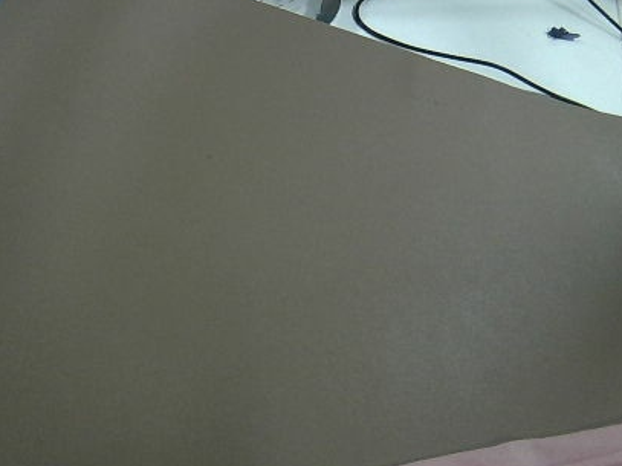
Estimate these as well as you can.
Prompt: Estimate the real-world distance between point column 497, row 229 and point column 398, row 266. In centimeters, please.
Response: Roughly 5.6 cm

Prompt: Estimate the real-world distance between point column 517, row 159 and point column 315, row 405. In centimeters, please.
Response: Roughly 17.2 cm

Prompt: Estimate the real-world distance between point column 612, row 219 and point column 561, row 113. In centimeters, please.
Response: Roughly 6.9 cm

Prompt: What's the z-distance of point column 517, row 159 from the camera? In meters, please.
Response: Roughly 0.348 m

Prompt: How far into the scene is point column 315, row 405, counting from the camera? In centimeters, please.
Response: Roughly 24.2 cm

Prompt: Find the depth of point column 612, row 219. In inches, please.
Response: Roughly 13.4 in

